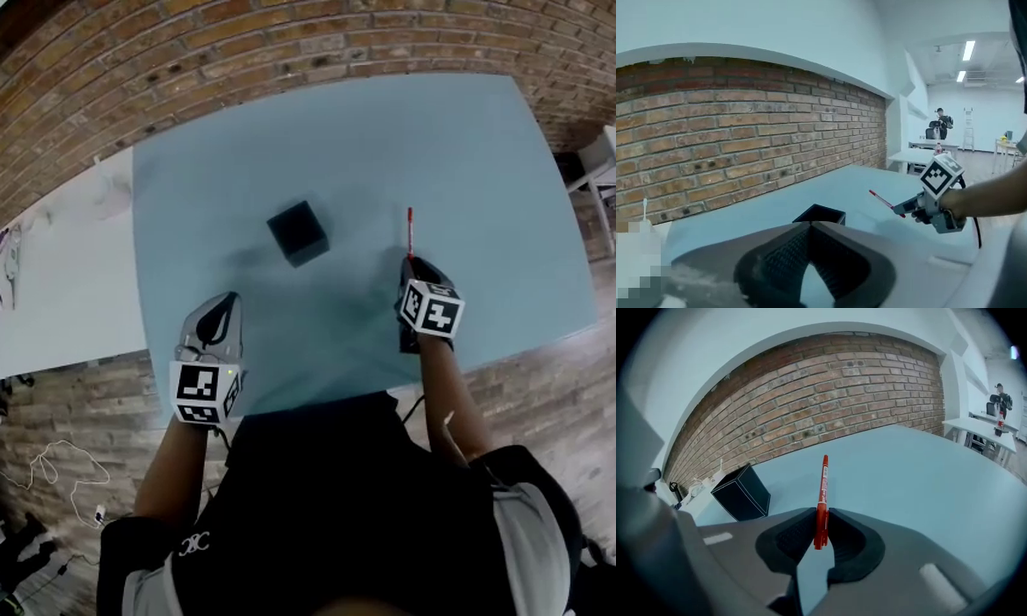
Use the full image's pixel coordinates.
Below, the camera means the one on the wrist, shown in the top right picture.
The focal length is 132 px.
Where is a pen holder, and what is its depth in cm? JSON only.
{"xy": [820, 212], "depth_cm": 30.3}
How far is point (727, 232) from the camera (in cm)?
36.0
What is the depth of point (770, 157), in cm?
64.6
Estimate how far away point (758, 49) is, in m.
0.427
